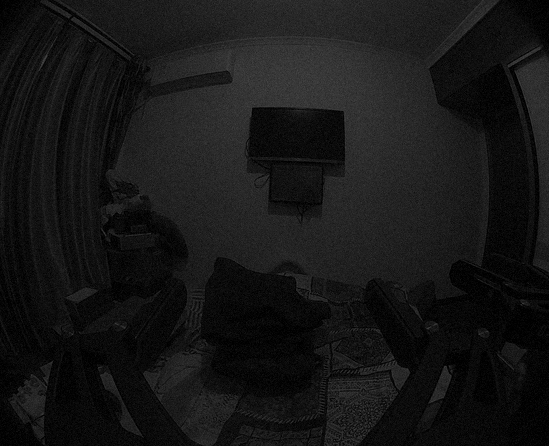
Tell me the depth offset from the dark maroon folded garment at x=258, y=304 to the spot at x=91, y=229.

747 millimeters

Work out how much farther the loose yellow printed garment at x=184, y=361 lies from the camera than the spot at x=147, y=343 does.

385 millimeters

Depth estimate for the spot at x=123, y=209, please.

1361 millimeters

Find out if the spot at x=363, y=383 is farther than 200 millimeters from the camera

yep

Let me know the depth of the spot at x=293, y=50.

1464 millimeters

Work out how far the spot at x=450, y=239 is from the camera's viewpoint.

1552 millimeters

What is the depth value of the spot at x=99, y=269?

1239 millimeters

